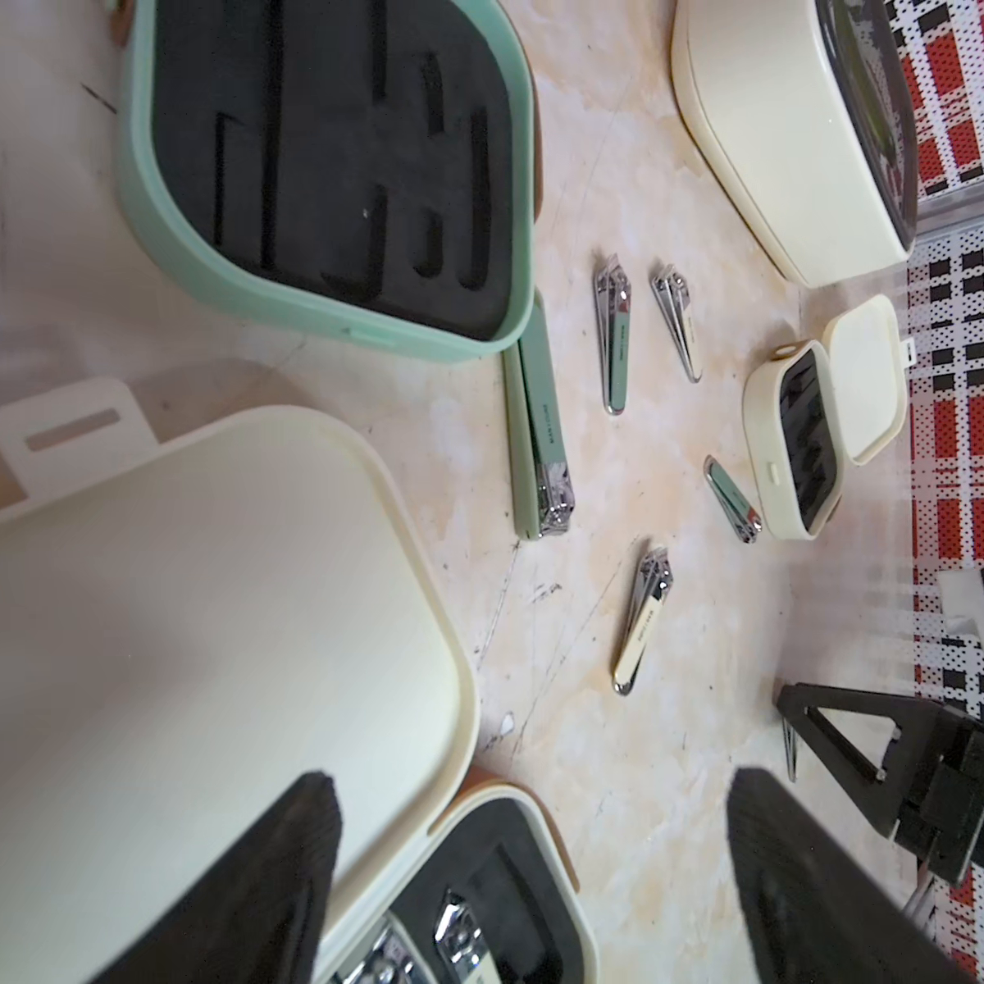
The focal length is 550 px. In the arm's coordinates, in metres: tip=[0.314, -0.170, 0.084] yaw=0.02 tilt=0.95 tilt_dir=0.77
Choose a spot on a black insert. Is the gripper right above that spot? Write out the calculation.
Black insert: pixel (329, 111)
Where the gripper would land: (336, 719)
Error right in the picture ≈ -0.015 m
Error up in the picture ≈ 0.143 m
Picture right, in the arm's axes = (cos(yaw), sin(yaw)) = (cos(0.02), sin(0.02)) = (1.000, 0.020)
Picture up, in the arm's axes = (-sin(yaw), cos(yaw)) = (-0.020, 1.000)
Move = error right * picture right + error up * picture up = -0.015 * (1.000, 0.020) + 0.143 * (-0.020, 1.000) = (-0.018, 0.143) m
New position = tip + move = (0.314, -0.170) + (-0.018, 0.143) = (0.296, -0.027) m
Distance to move = sqrt((-0.018)^2 + 0.143^2) = 0.144 m
Lined up (within 0.02 m)? 0.144 >= 0.02, so no
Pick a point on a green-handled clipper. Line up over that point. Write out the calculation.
Green-handled clipper: pixel (542, 483)
Where the gripper would land: (336, 719)
Error right in the picture ≈ 0.066 m
Error up in the picture ≈ 0.063 m
Picture right, in the arm's axes = (cos(yaw), sin(yaw)) = (cos(0.02), sin(0.02)) = (1.000, 0.020)
Picture up, in the arm's axes = (-sin(yaw), cos(yaw)) = (-0.020, 1.000)
Move = error right * picture right + error up * picture up = 0.066 * (1.000, 0.020) + 0.063 * (-0.020, 1.000) = (0.065, 0.064) m
New position = tip + move = (0.314, -0.170) + (0.065, 0.064) = (0.379, -0.106) m
Distance to move = sqrt(0.065^2 + 0.064^2) = 0.091 m
Lined up before moving (within 0.02 m)? 0.091 >= 0.02, so no
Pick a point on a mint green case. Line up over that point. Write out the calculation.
Mint green case: pixel (247, 295)
Where the gripper would land: (336, 719)
Error right in the picture ≈ -0.033 m
Error up in the picture ≈ 0.092 m
Picture right, in the arm's axes = (cos(yaw), sin(yaw)) = (cos(0.02), sin(0.02)) = (1.000, 0.020)
Picture up, in the arm's axes = (-sin(yaw), cos(yaw)) = (-0.020, 1.000)
Move = error right * picture right + error up * picture up = -0.033 * (1.000, 0.020) + 0.092 * (-0.020, 1.000) = (-0.035, 0.091) m
New position = tip + move = (0.314, -0.170) + (-0.035, 0.091) = (0.279, -0.079) m
Distance to move = sqrt((-0.035)^2 + 0.091^2) = 0.097 m
Lined up before moving (within 0.02 m)? 0.097 >= 0.02, so no
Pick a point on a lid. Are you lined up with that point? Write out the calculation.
Lid: pixel (870, 357)
Where the gripper would land: (336, 719)
Error right in the picture ≈ 0.410 m
Error up in the picture ≈ 0.182 m
Picture right, in the arm's axes = (cos(yaw), sin(yaw)) = (cos(0.02), sin(0.02)) = (1.000, 0.020)
Picture up, in the arm's axes = (-sin(yaw), cos(yaw)) = (-0.020, 1.000)
Move = error right * picture right + error up * picture up = 0.410 * (1.000, 0.020) + 0.182 * (-0.020, 1.000) = (0.406, 0.190) m
New position = tip + move = (0.314, -0.170) + (0.406, 0.190) = (0.720, 0.020) m
Distance to move = sqrt(0.406^2 + 0.190^2) = 0.448 m
Lined up (within 0.02 m)? 0.448 >= 0.02, so no
